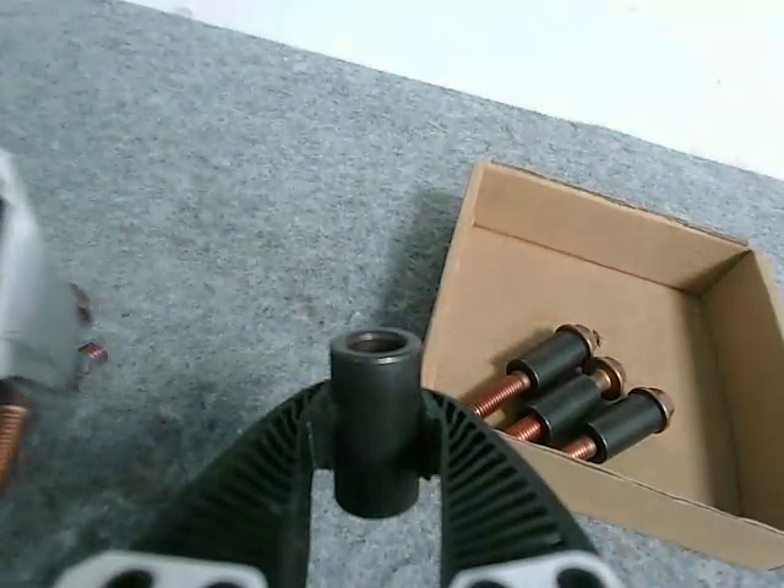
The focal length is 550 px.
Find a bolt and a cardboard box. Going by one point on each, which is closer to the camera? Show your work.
Bolt: pixel (572, 343), depth ≈ 24.5 cm
Cardboard box: pixel (548, 254), depth ≈ 31.0 cm
Compare the depths: 24.5 < 31.0
Closer to the camera: bolt
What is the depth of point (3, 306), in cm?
11.4
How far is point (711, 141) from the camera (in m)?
0.44
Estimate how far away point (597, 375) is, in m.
0.24
